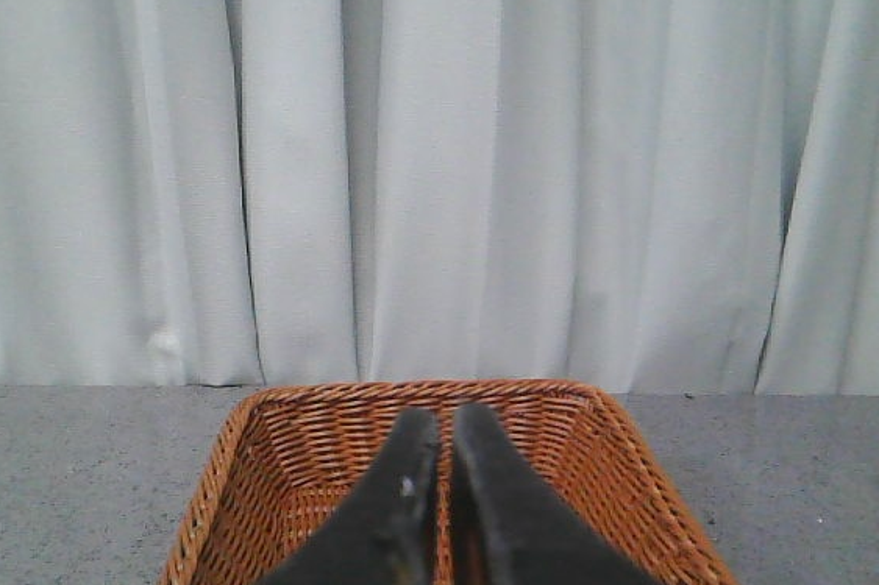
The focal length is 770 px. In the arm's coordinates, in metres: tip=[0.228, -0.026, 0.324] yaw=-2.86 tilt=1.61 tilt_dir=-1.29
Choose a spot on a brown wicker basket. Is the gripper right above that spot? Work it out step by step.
Brown wicker basket: at (294, 446)
Spot straight below the gripper: below the picture
Error right in the picture ≈ -0.074 m
Error up in the picture ≈ 0.337 m
Picture right, in the arm's axes = (cos(yaw), sin(yaw)) = (cos(-2.86), sin(-2.86)) = (-0.961, -0.278)
Picture up, in the arm's axes = (-sin(yaw), cos(yaw)) = (0.278, -0.961)
Move = error right × picture right + error up × picture up = -0.074 × (-0.961, -0.278) + 0.337 × (0.278, -0.961) = (0.165, -0.303) m
Goal = tip + move = (0.228, -0.026) + (0.165, -0.303) = (0.393, -0.329) m
Distance to move = √(0.165² + (-0.303)²) = 0.345 m
Lined up (within 0.02 m)? 0.345 ≥ 0.02, so no
